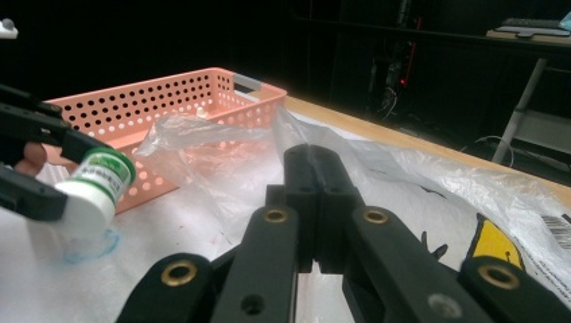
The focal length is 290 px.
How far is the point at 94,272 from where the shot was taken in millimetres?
261

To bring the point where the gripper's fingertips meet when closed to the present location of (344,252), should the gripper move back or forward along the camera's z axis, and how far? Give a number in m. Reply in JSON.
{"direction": "back", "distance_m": 0.031}

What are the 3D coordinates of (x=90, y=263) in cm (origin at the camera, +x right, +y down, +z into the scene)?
(-18.0, 9.5, 26.9)

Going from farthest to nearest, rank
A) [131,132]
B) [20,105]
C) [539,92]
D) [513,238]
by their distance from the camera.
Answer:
[539,92] > [131,132] > [513,238] > [20,105]

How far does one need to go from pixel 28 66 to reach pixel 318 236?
48.40 inches

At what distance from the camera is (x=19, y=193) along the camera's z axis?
6.38 inches

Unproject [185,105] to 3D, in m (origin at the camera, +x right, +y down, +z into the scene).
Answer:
(-0.183, -0.102, 0.536)

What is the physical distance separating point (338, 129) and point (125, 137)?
1.182ft

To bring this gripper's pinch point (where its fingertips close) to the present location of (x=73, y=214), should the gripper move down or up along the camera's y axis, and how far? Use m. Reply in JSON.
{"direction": "down", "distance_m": 0.026}

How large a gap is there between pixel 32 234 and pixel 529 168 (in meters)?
1.96

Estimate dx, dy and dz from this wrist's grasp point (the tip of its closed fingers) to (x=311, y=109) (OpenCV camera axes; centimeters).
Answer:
(4.9, -11.8, 51.9)

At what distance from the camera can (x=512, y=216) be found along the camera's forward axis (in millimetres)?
300

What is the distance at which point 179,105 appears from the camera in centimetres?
52.9

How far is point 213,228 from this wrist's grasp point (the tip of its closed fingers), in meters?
0.22

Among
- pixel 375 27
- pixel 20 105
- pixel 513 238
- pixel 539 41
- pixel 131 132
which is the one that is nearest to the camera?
pixel 20 105

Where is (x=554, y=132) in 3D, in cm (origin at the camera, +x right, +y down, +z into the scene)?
(121.1, -12.9, 130.7)

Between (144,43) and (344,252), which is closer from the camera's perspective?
(344,252)

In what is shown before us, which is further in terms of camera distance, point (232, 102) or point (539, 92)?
point (539, 92)

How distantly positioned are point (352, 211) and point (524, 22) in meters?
1.45

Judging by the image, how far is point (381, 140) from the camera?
49.9cm

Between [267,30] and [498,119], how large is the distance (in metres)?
1.25

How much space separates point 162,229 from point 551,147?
5.582 ft

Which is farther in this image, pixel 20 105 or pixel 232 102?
pixel 232 102

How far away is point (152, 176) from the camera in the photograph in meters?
0.33

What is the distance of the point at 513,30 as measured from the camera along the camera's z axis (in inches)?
39.79

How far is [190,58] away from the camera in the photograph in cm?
137.8

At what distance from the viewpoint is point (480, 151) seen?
5.179ft
